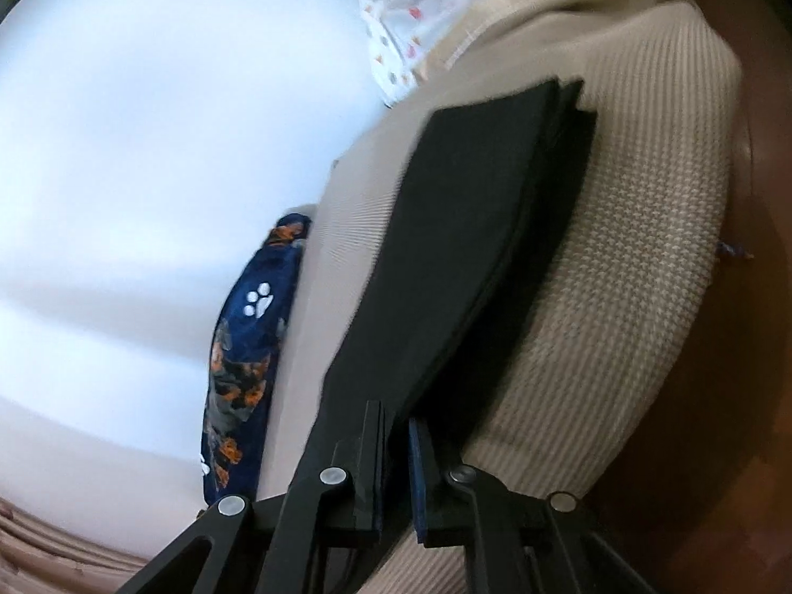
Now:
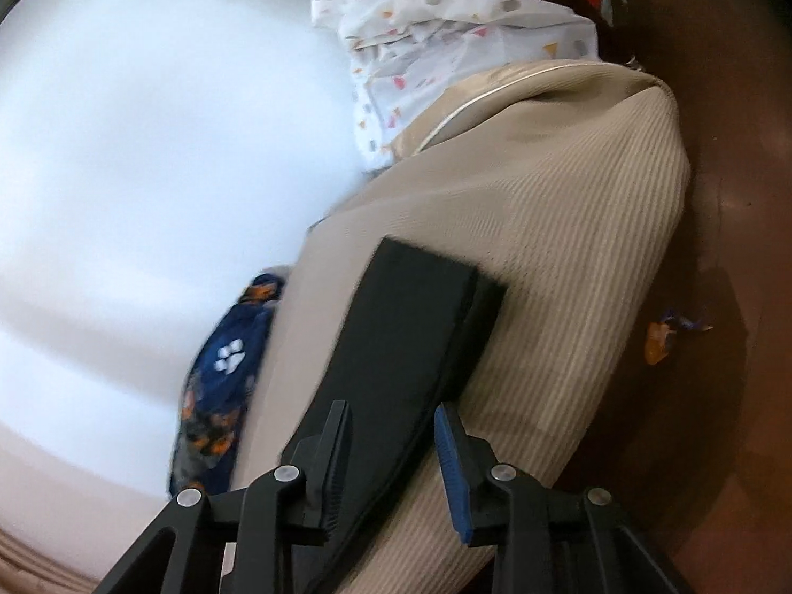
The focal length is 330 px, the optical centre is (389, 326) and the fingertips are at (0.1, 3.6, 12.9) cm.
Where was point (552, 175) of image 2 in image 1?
[611, 44]
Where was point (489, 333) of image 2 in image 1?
[581, 176]
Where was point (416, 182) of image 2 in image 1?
[453, 80]
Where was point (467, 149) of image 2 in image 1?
[502, 51]
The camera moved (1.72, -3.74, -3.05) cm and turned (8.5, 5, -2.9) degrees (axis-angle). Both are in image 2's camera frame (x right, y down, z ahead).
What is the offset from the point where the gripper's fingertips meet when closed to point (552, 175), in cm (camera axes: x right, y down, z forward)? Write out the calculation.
In image 1: (611, 44)
Lens distortion: too large to triangulate
Estimated depth ≈ 14.3 cm
Right of the camera ≈ 8.5 cm
Down from the camera ≈ -7.9 cm
Offset = (right, down, depth) - fingertips = (8.5, -7.9, 14.3) - (0.1, 3.6, 12.9) = (8.4, -11.5, 1.4) cm
If I closed now, would that point be between the fingertips? no
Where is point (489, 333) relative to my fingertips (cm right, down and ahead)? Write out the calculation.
In image 1: (581, 176)
Lens distortion: too large to triangulate
Estimated depth ≈ 14.5 cm
Right of the camera = (x - centre x) · depth / focal length = (489 - 389) · 14.5 / 330 = 4.4 cm
Down from the camera = (y - centre y) · depth / focal length = (333 - 326) · 14.5 / 330 = 0.3 cm
Offset = (right, down, depth) - fingertips = (4.4, 0.3, 14.5) - (0.1, 3.6, 12.9) = (4.3, -3.3, 1.6) cm
If I closed now, would that point be between the fingertips? no
